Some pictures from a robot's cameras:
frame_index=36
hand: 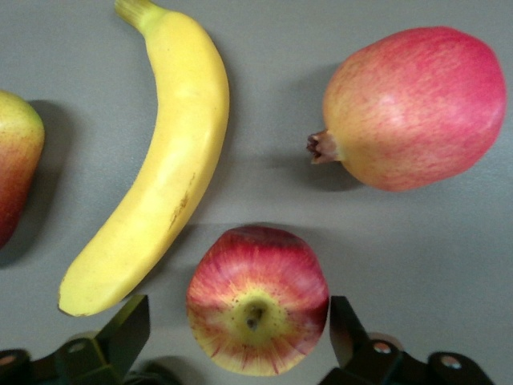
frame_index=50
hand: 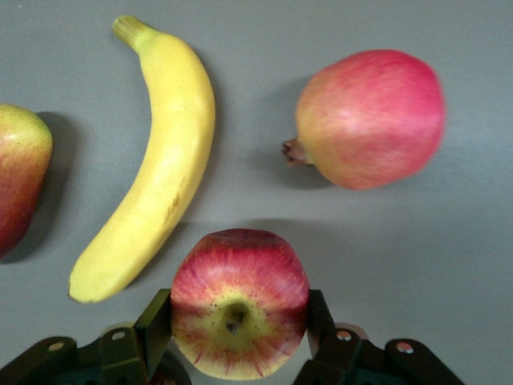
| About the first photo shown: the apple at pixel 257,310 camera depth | 5.4 in |
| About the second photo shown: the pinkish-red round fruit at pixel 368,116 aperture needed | 2.9 in |
